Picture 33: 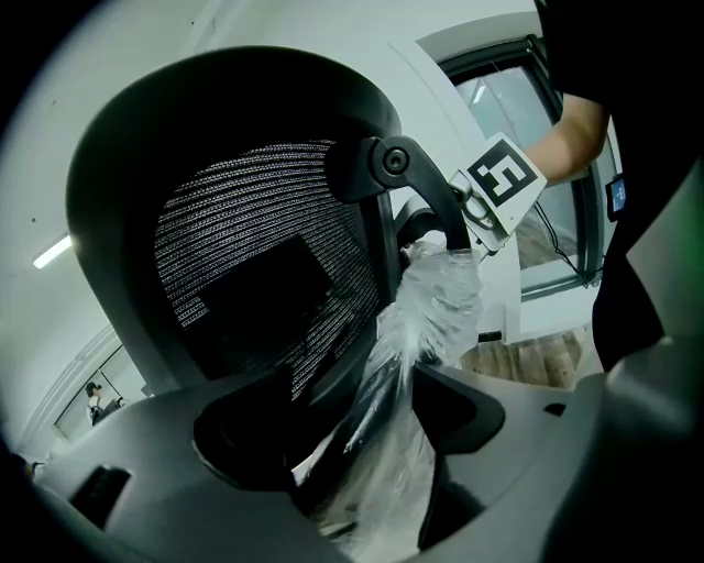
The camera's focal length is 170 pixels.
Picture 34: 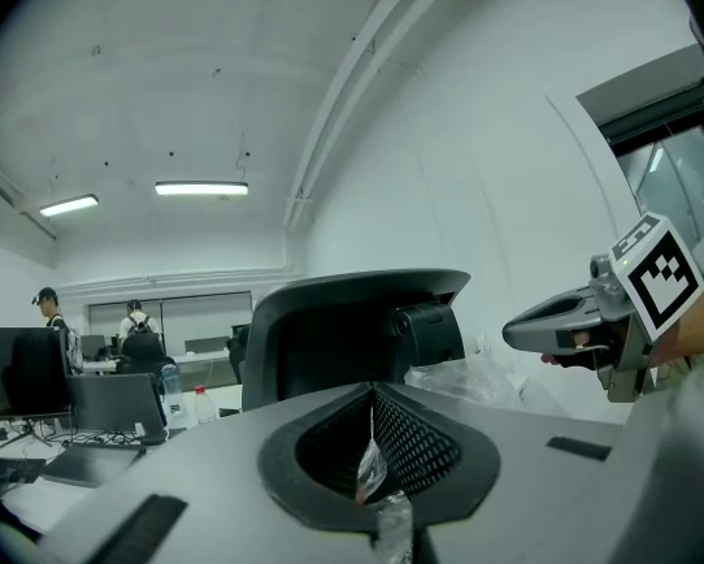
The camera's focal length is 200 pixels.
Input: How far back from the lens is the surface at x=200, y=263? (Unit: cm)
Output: 294.0 cm.
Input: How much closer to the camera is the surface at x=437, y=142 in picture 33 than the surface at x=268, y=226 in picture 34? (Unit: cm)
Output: 287.0 cm.
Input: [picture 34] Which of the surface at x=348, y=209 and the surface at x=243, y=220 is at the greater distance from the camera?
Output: The surface at x=243, y=220.
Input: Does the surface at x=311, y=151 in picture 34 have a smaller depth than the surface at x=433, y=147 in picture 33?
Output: No.
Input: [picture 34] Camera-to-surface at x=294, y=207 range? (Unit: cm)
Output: 298.3 cm.
